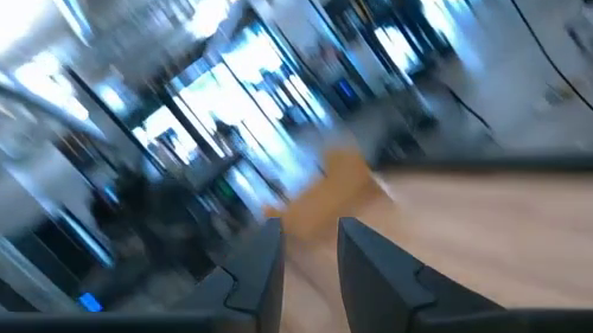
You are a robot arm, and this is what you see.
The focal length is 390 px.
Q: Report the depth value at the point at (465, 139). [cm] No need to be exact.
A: I'd say 243 centimetres.
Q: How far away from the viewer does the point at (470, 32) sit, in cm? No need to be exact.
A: I'd say 368 centimetres.
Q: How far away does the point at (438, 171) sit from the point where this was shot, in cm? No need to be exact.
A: About 59 centimetres.
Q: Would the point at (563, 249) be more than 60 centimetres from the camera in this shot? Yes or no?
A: no
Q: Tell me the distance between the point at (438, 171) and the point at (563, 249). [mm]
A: Somewhere around 264 millimetres.
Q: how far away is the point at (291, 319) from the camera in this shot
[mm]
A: About 497 millimetres from the camera.
